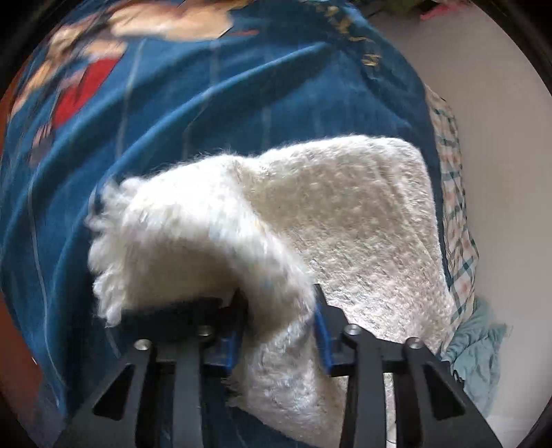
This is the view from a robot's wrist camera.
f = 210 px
What depth would a depth sensor at the camera report for the spot at pixel <280, 142>? In millimeters, please. A rough figure will do. Use a full sentence. Answer: The spot at pixel <280, 142> lies at roughly 166 mm from the camera.
Point to the white fleecy garment, then give the depth in millimeters. Answer: <345, 221>, 145 mm
Depth estimate for the spot at pixel <402, 376>, please. In millimeters, please. A rough figure will do. Tell me briefly. Answer: The spot at pixel <402, 376> sits 56 mm from the camera.
How much farther away does the blue printed blanket at <207, 114> sit than the spot at pixel <273, 336>? In millimeters, please. A rough figure will do. Use a full sentence. Answer: Behind the spot at pixel <273, 336>, at a greater camera distance, sits the blue printed blanket at <207, 114>, by 38 mm.
